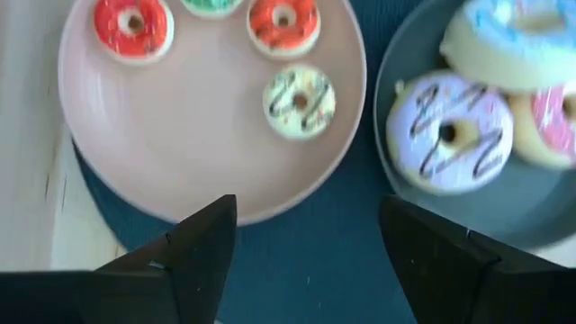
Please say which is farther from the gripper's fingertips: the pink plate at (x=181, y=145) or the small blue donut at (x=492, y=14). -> the small blue donut
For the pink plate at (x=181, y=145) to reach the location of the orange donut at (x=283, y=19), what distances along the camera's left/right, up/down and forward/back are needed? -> right by 73 millimetres, up by 83 millimetres, back by 14 millimetres
